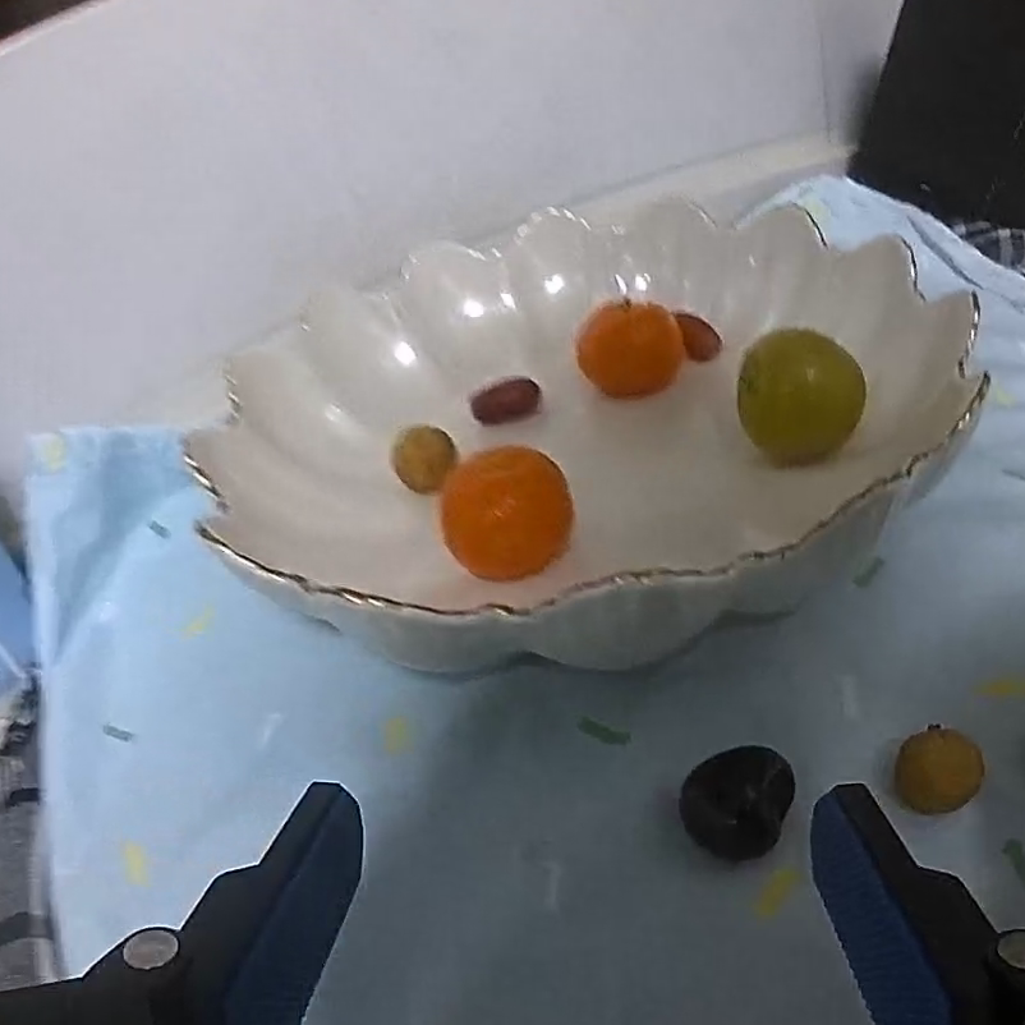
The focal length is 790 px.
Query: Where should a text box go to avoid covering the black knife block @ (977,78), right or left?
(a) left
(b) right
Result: (a) left
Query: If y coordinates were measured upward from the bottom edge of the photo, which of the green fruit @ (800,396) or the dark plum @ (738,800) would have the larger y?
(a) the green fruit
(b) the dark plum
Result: (a) the green fruit
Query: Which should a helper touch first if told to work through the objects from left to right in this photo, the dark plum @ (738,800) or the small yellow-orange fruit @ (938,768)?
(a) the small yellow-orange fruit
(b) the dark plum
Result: (b) the dark plum
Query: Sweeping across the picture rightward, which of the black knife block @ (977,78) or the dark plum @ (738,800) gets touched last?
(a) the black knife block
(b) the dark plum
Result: (a) the black knife block
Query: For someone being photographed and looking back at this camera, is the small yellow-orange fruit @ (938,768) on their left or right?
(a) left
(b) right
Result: (a) left
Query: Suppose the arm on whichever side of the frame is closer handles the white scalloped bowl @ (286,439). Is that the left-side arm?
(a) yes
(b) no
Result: (a) yes
